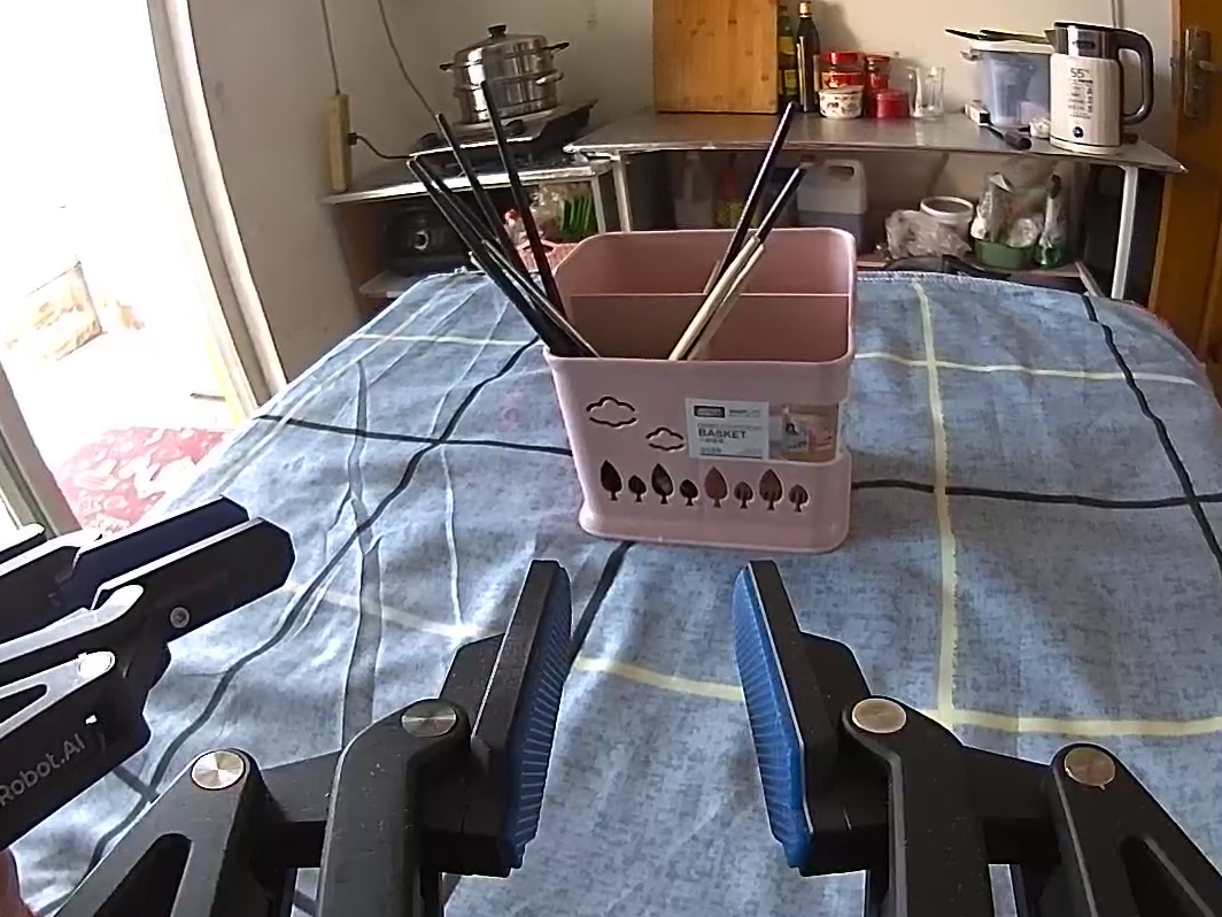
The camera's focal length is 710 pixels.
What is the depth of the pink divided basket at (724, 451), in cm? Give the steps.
Physical size ≈ 14.1 cm
Opposite edges: (554, 384), (846, 390)
Size in the image = √((846 − 554)² + (390 − 384)²) = 292 px
Depth = focal length × physical size / size in the image = 710 × 14.1 / 292 = 34.3 cm
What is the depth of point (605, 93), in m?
1.736
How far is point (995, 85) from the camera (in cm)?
124.4
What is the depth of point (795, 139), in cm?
127.7
